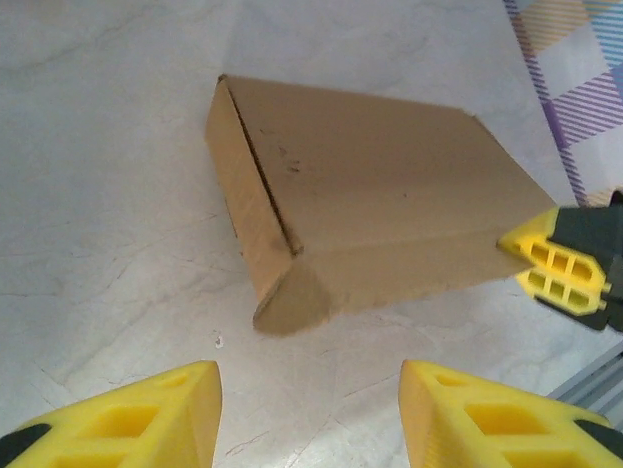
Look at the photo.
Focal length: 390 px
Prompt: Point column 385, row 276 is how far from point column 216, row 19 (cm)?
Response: ~27.9 centimetres

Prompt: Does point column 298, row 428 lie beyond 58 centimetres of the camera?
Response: nope

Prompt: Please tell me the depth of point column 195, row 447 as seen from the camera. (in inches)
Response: ~2.9 inches

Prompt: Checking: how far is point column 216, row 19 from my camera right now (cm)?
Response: ~34.2 centimetres

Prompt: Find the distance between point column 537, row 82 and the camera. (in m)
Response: ~0.702 metres

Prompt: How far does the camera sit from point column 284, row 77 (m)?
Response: ~0.365 metres

